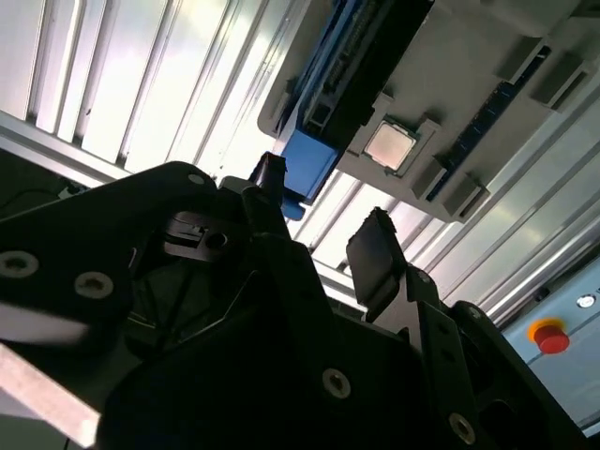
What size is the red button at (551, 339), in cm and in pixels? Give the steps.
Physical size ≈ 2.9 cm
Endpoints: (544, 326), (559, 352)
Size in the image = sqrt((559 - 544)^2 + (352 - 326)^2) = 30 px
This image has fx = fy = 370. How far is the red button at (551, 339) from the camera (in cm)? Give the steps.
Distance from the camera = focal length * physical size / size in the image = 370 * 2.9 / 30 = 35.8 cm
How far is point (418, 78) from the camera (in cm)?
28.6
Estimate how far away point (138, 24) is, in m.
0.282
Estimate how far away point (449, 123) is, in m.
0.304
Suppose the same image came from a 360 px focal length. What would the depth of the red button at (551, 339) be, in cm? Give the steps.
Distance from the camera = focal length * physical size / size in the image = 360 * 2.9 / 30 = 34.8 cm
